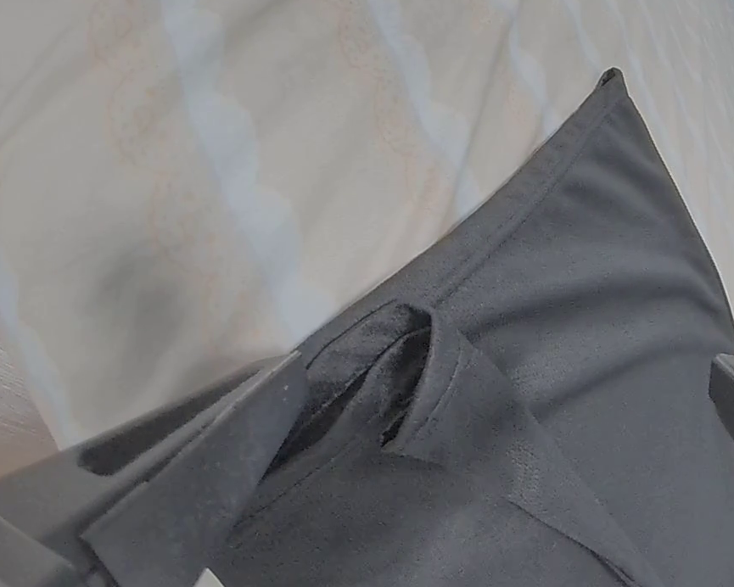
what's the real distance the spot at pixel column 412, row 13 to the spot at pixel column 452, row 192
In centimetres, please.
7.5 centimetres.
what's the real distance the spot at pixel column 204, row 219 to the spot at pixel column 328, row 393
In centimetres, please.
5.7 centimetres.
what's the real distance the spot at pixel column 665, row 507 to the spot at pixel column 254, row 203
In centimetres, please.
27.9 centimetres.
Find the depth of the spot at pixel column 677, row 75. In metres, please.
0.311 metres.
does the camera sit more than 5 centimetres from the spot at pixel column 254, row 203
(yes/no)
Yes.
